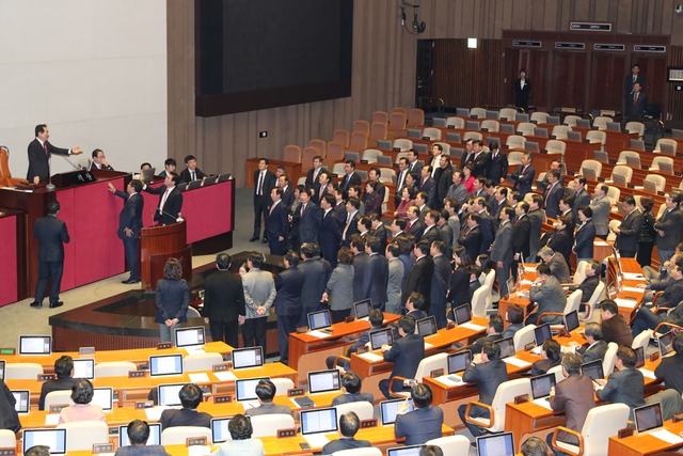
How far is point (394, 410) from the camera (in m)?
8.203
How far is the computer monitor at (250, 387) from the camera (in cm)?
848.4
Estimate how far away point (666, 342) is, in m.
9.938
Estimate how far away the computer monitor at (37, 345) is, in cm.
966.4
